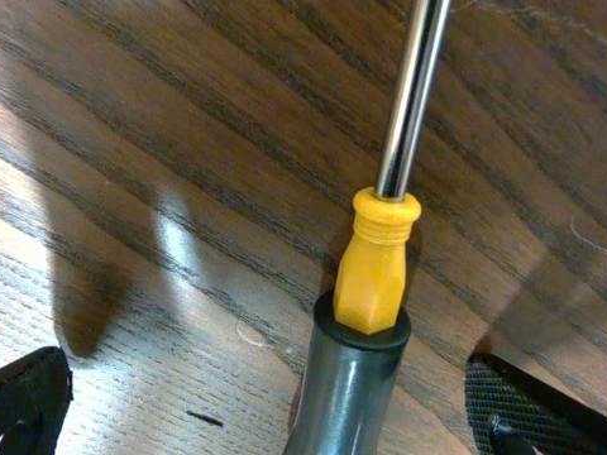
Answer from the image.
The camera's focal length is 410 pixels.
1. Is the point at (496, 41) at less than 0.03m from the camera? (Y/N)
N
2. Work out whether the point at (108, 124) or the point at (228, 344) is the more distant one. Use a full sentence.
Comparing how far the point at (108, 124) and the point at (228, 344) are from the camera, the farther is the point at (228, 344).
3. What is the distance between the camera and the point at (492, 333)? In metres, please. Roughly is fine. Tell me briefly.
The point at (492, 333) appears at a camera distance of 0.09m.
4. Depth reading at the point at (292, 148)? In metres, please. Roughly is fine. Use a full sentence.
Seen from the camera, the point at (292, 148) lies at a depth of 0.07m.
